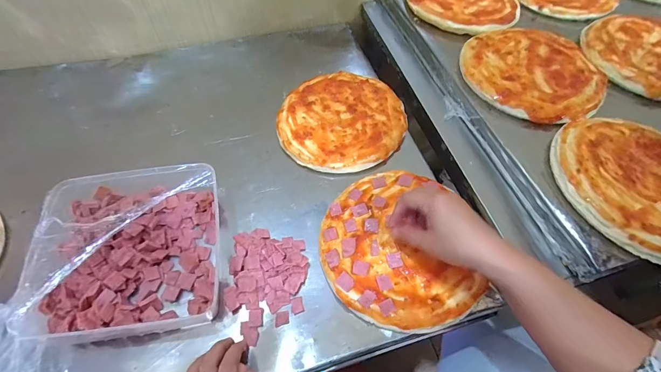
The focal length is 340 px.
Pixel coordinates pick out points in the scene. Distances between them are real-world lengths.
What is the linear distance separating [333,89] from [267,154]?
0.515ft

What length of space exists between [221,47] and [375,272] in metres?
0.55

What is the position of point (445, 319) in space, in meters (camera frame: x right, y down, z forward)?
(0.127, 0.148, 0.377)

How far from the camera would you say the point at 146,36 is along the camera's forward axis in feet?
2.04

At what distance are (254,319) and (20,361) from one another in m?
0.23

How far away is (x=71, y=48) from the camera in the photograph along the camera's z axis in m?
0.60

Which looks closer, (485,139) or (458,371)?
(485,139)

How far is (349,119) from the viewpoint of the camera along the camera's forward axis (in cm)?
53.2

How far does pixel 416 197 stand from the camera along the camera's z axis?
1.214 feet

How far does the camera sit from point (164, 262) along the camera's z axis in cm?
43.4

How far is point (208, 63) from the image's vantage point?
691 mm

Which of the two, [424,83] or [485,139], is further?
[424,83]

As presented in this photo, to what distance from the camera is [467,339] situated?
60.1cm

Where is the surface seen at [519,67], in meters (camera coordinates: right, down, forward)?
(0.280, -0.175, 0.504)

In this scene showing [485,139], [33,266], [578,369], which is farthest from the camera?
[485,139]

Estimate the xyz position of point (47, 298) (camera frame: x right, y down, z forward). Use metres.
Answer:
(-0.303, 0.121, 0.364)

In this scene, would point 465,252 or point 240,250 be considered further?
point 240,250

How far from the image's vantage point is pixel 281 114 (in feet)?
1.79

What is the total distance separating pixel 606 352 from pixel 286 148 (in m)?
0.42

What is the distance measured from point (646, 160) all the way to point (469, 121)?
0.707 ft

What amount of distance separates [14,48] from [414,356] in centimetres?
118.5

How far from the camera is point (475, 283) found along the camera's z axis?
15.50 inches

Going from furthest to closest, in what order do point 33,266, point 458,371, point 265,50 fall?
point 265,50, point 458,371, point 33,266
